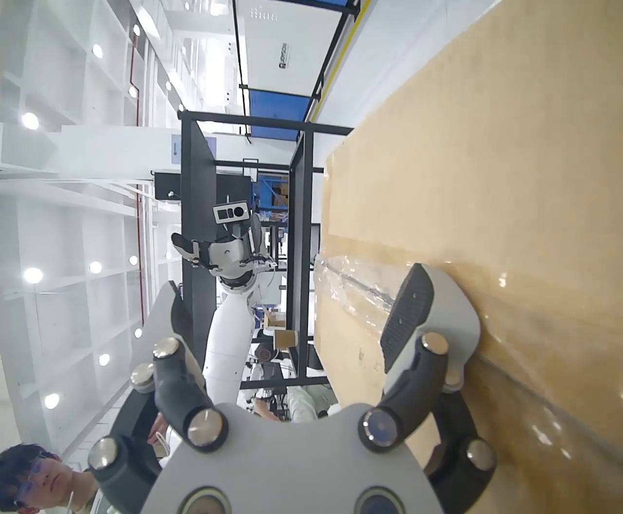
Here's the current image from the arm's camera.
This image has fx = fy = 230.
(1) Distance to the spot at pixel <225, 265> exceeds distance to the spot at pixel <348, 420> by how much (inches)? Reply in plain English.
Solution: I'd say 12.3 in.
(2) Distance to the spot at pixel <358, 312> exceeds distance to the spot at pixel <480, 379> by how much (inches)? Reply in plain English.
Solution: I'd say 3.7 in.
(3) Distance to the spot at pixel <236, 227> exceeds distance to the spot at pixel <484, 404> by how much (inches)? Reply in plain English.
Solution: I'd say 14.1 in.
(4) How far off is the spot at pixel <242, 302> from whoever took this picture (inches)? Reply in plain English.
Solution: About 18.2 in.
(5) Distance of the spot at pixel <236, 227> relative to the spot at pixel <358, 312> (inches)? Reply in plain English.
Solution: Around 13.0 in.
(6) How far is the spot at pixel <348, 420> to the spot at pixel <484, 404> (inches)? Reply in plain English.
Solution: That's roughly 2.5 in.
